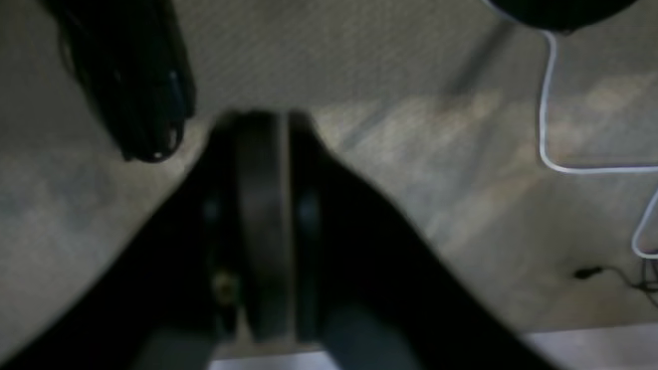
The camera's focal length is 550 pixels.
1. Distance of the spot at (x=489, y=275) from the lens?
99.9 cm.
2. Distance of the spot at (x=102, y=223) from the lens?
79.3 cm.
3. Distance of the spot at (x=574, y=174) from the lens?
86.0 cm.
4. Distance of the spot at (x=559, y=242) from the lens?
96.5 cm.
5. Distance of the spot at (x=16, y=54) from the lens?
59.9 cm.
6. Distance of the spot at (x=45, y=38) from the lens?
59.3 cm.
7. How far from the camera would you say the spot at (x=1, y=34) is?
58.1 cm.
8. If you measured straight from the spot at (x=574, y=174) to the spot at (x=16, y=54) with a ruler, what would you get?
78.5 cm.
